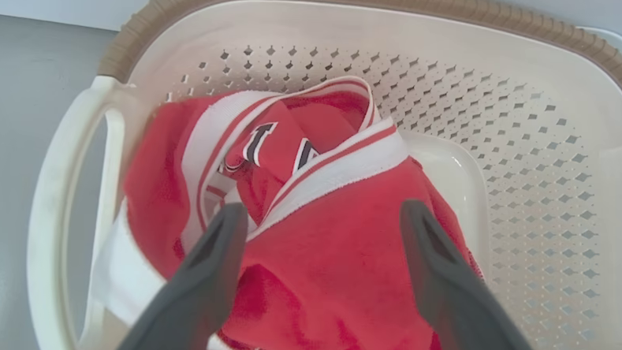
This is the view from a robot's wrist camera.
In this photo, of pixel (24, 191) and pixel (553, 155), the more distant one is pixel (24, 191).
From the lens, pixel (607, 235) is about 20cm away.
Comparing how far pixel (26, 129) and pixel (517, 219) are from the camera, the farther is pixel (26, 129).
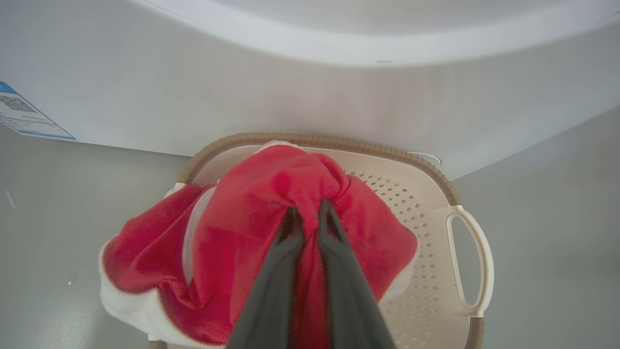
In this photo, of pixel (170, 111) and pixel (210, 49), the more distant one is pixel (170, 111).
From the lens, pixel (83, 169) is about 32cm away.
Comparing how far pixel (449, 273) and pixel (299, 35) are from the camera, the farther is pixel (449, 273).
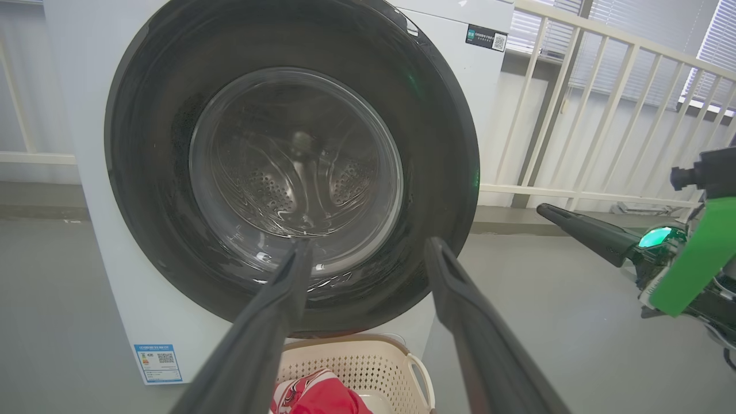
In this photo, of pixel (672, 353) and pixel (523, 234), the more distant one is pixel (523, 234).
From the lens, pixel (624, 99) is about 161cm away.
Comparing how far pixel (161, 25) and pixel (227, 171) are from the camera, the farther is pixel (227, 171).
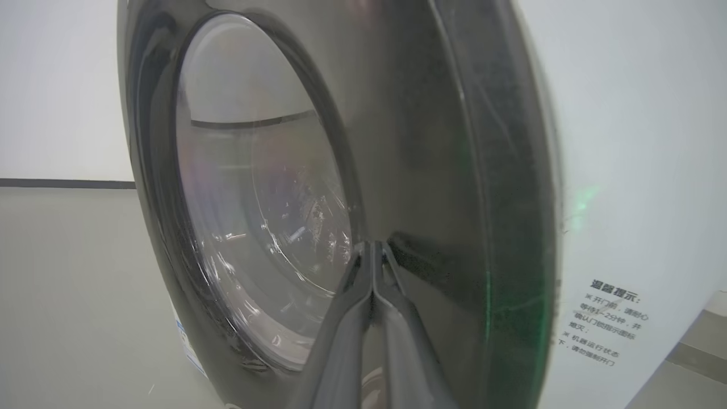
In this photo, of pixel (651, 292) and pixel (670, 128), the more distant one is pixel (651, 292).
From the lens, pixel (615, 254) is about 15cm away.
